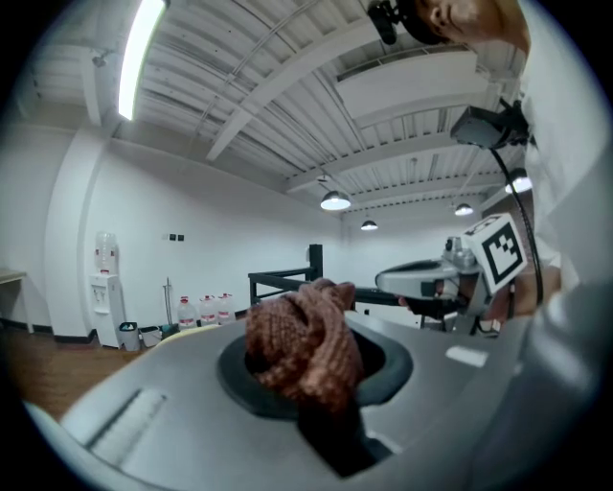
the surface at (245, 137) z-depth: 1.901 meters.
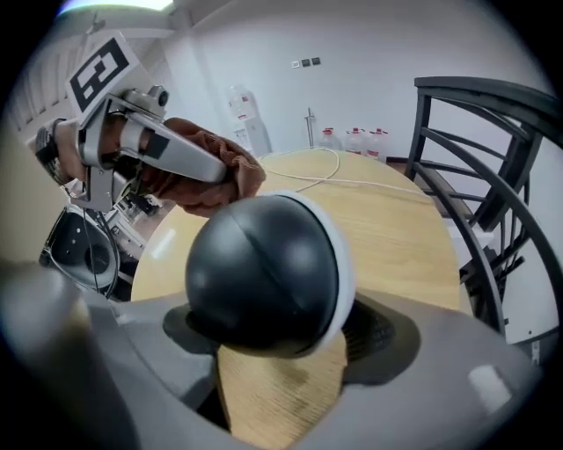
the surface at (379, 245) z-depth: 0.126 meters.
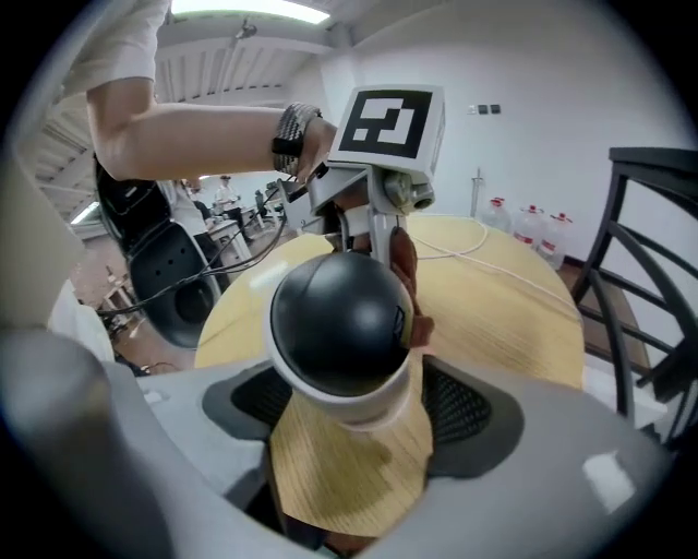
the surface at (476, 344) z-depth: 0.148 meters.
